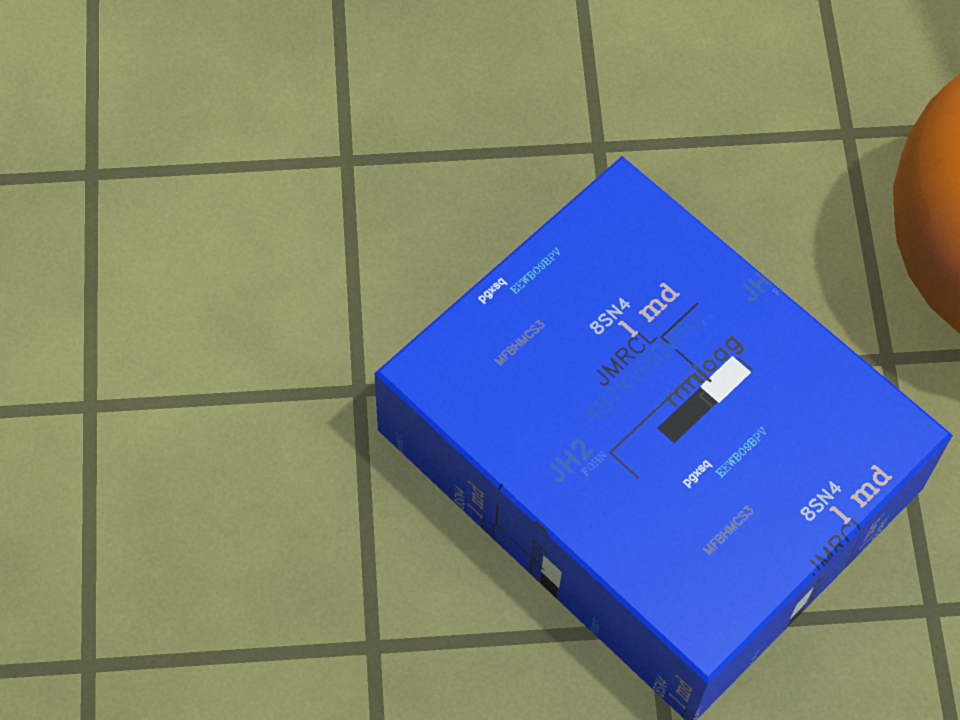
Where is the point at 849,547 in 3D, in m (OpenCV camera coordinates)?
(0.069, 0.035, 0.392)

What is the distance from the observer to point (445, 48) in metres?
0.463

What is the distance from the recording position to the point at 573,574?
38.8 centimetres

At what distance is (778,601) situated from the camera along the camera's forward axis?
378 mm

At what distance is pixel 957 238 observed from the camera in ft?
1.294

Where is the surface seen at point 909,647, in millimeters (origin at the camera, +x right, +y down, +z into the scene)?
(83, 56, 405)

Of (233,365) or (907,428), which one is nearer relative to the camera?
(907,428)

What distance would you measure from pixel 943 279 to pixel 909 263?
0.012 m

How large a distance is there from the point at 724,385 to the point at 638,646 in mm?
52

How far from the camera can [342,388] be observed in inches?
16.80

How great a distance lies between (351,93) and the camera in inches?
18.01

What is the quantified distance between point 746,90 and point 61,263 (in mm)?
153

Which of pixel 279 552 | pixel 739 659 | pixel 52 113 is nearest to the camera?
pixel 739 659

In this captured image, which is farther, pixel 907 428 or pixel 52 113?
pixel 52 113

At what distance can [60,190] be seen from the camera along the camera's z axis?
44.6 centimetres

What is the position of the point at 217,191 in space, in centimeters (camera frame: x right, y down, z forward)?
(-5.6, -3.6, 44.6)

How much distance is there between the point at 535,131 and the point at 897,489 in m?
0.118

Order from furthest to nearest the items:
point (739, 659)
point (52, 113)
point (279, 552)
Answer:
point (52, 113)
point (279, 552)
point (739, 659)

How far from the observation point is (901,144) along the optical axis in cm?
45.5

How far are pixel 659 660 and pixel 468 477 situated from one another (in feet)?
0.164

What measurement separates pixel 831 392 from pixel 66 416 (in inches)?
6.02

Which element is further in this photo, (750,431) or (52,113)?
(52,113)

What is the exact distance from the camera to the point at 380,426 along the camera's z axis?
16.48 inches
